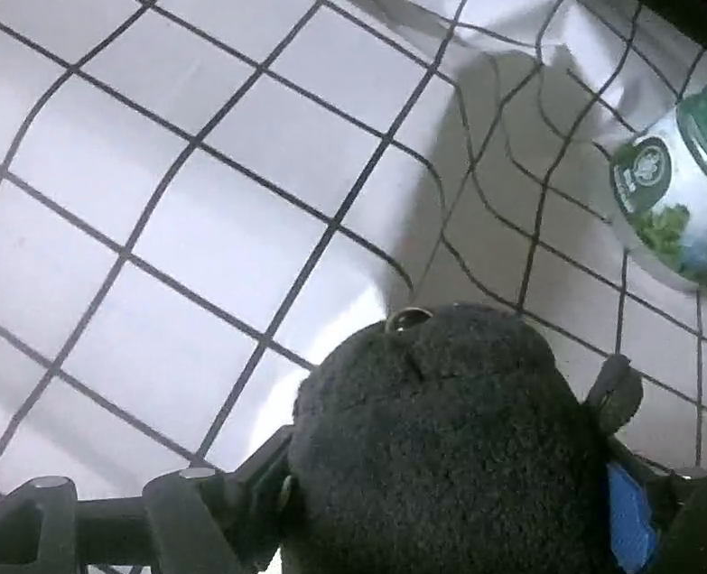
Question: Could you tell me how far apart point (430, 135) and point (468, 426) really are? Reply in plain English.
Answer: They're about 5.2 inches apart.

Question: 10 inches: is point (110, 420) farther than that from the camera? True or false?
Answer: False.

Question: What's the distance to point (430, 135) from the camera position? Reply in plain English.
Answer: Looks like 8.6 inches.

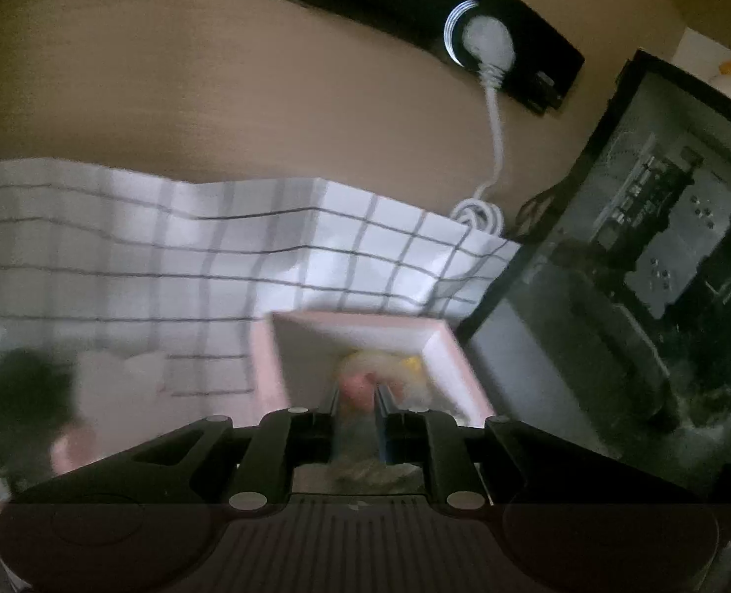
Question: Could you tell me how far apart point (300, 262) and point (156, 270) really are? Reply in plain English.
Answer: They're about 5.1 inches apart.

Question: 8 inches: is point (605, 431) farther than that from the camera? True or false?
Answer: True.

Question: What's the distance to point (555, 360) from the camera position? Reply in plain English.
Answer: Looks like 13.3 inches.

